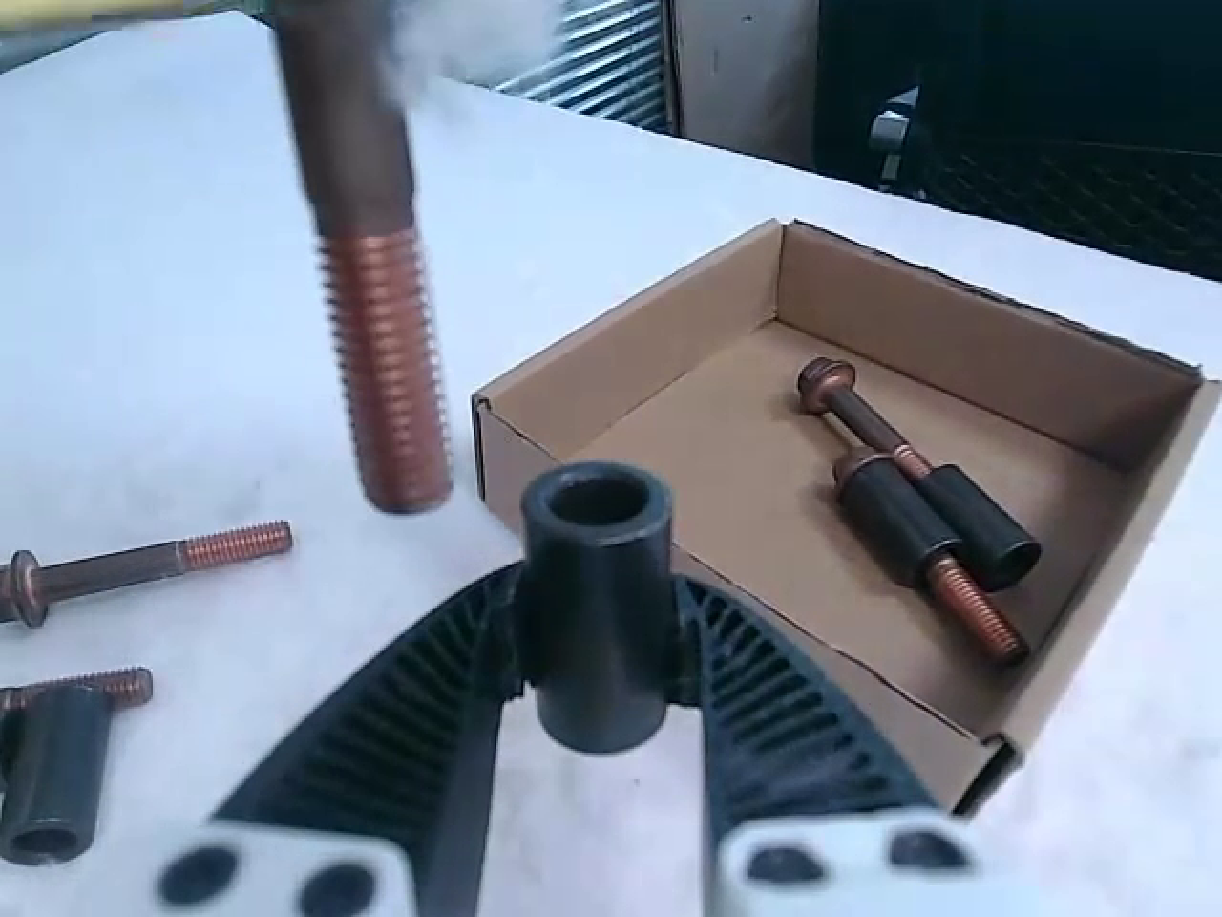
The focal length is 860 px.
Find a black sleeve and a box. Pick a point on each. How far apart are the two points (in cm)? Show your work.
Black sleeve: at (596, 608), depth ≈ 11.4 cm
Box: at (802, 270), depth ≈ 32.3 cm
Difference in the image plane ≈ 11.5 cm
Depth difference = 32.3 − 11.4 = 20.9 cm
Distance = √(difference in the image plane² + depth difference²) = √(11.5² + 20.9²) = 23.9 cm
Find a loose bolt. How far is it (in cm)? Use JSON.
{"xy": [149, 560], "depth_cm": 23.2}
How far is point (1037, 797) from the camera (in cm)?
20.2
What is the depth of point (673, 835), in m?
0.192
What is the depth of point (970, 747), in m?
0.170
